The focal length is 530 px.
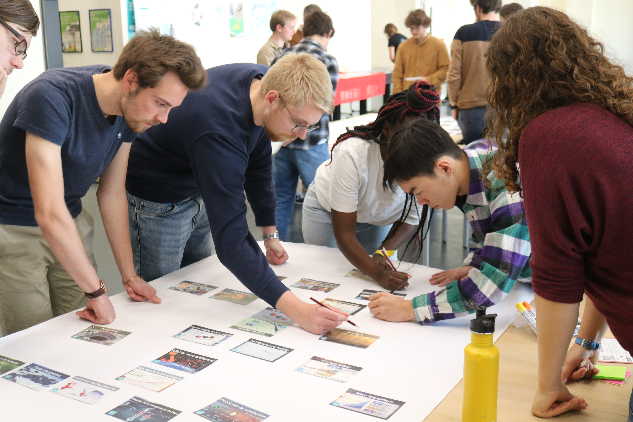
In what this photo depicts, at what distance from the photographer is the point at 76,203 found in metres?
1.62

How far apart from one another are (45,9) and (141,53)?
2361 mm

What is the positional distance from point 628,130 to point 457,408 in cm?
56

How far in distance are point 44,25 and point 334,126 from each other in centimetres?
242

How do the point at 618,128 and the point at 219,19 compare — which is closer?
the point at 618,128

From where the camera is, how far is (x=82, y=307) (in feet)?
5.56

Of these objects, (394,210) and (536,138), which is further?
(394,210)

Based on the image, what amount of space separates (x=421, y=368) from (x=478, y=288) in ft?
0.91

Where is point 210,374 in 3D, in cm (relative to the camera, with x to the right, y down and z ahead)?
(-22, 34, 111)

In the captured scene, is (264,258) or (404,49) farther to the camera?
(404,49)

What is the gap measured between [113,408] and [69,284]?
0.81 m

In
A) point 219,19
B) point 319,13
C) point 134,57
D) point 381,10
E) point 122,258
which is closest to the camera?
point 134,57

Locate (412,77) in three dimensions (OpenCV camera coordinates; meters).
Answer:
(0.97, -1.34, 5.32)

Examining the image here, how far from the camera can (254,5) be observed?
22.9ft

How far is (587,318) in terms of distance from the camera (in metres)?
1.08

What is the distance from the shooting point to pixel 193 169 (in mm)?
1407

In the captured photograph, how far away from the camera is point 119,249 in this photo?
1585 mm

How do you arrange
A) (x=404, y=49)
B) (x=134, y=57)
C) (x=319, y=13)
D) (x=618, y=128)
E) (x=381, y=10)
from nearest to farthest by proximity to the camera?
(x=618, y=128) → (x=134, y=57) → (x=319, y=13) → (x=404, y=49) → (x=381, y=10)

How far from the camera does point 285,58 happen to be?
1.46 metres

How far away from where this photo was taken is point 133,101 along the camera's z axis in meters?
1.32

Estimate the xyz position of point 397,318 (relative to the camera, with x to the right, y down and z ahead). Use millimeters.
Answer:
(205, 273, 1346)

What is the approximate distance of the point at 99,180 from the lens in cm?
160

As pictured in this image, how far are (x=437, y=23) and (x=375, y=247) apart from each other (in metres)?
10.1
